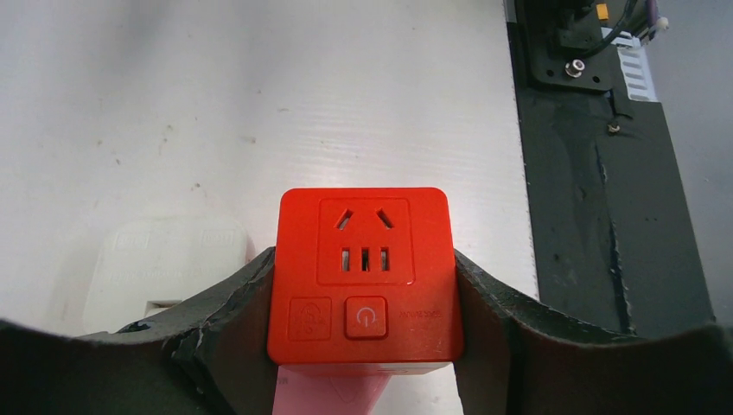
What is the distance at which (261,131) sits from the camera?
240 mm

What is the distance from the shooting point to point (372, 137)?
25.1 cm

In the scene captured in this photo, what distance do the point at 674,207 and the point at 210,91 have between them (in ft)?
1.10

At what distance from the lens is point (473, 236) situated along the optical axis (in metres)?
0.24

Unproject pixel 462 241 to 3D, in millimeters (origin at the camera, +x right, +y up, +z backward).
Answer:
(57, -19, -237)

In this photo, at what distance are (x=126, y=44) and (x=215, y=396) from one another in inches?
10.30

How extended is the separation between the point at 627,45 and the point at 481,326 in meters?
0.34

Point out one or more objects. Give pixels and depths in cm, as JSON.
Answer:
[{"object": "plug", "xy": [169, 264], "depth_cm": 16.2}, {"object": "red cube socket", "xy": [363, 271], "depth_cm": 11.8}]

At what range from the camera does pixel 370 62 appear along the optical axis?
0.887ft

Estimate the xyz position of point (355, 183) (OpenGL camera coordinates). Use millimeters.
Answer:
(-10, 17, -239)

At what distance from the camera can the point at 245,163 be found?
0.761ft

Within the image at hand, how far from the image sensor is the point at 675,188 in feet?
0.90

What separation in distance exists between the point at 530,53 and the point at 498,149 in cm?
8.9

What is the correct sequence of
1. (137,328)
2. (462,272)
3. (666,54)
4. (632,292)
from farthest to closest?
(666,54) > (632,292) > (462,272) > (137,328)

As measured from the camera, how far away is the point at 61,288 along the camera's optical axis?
0.639 feet

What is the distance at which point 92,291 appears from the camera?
157 millimetres

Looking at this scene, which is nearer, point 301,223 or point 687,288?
point 301,223

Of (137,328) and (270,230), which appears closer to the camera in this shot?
(137,328)
